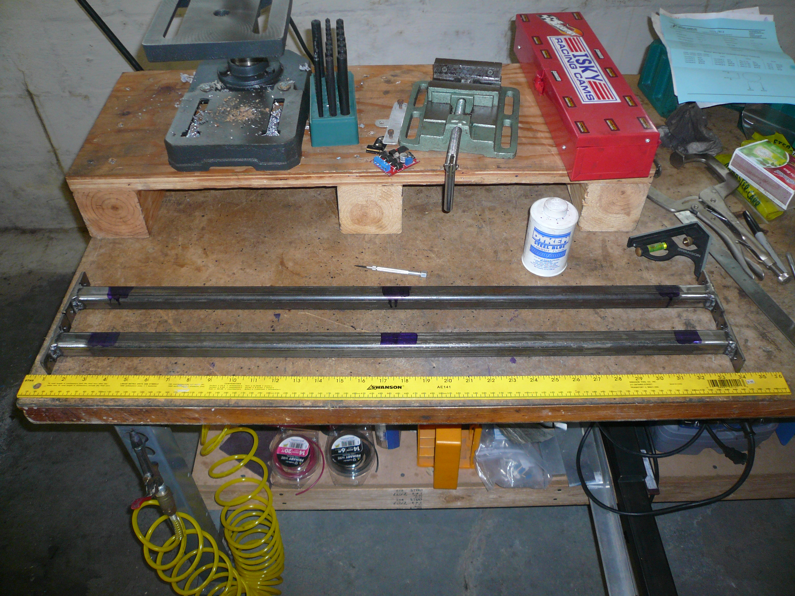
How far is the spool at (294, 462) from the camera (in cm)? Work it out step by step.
Opposite edges: (298, 429), (298, 489)
True size ≈ 11.3 cm
Size in pixels = 489 - 429 = 60 px
Focal length ≈ 640 px
Depth = focal length · true size / size in pixels = 640 · 11.3 / 60 = 120.5 cm
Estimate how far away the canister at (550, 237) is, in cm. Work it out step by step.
Opposite edges: (558, 197), (538, 275)
True size ≈ 10.8 cm
Size in pixels = √((558 - 538)² + (275 - 197)²) = 81 px
Depth = focal length · true size / size in pixels = 640 · 10.8 / 81 = 85.3 cm
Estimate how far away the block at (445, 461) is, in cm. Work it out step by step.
Opposite edges: (448, 425), (446, 489)
True size ≈ 11.2 cm
Size in pixels = √((448 - 446)² + (489 - 425)²) = 64 px
Depth = focal length · true size / size in pixels = 640 · 11.2 / 64 = 112.0 cm
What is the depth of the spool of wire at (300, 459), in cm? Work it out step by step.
Opposite edges: (297, 429), (297, 489)
True size ≈ 11.2 cm
Size in pixels = 489 - 429 = 60 px
Depth = focal length · true size / size in pixels = 640 · 11.2 / 60 = 119.5 cm
